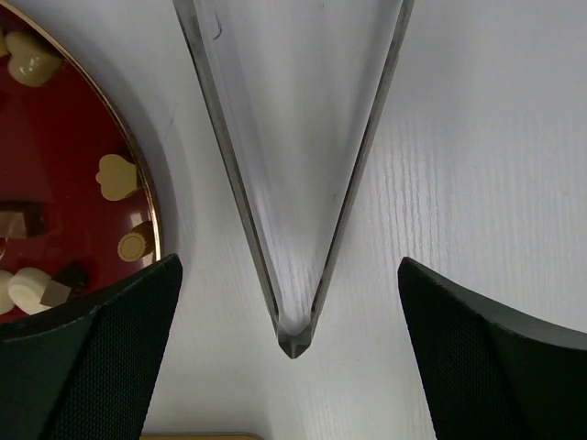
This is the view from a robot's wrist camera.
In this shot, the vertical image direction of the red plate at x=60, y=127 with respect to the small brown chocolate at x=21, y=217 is up.
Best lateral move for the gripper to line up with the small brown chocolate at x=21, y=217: left.
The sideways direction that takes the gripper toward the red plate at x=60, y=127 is left.
